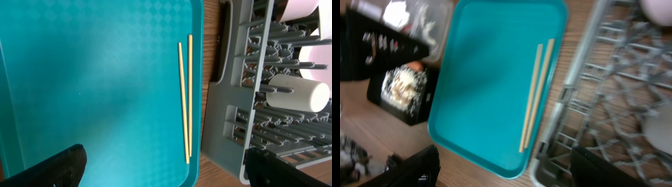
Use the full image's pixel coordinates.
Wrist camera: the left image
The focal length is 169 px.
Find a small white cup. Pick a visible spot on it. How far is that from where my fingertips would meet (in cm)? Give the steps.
Where the fingertips would meet: pixel (164, 153), depth ~ 9.5 cm
Small white cup: pixel (298, 93), depth ~ 31.5 cm
Forward = object depth - fingertip depth = 31.5 - 9.5 = 22.0 cm
Right of the fingertips ~ 25.1 cm
Down from the fingertips ~ -3.4 cm
Distance = sqrt(forward**2 + right**2 + down**2) = sqrt(22.0**2 + 25.1**2 + (-3.4)**2) = 33.5 cm
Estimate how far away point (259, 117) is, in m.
0.360
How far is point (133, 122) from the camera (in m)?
0.289
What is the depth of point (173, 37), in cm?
29.2
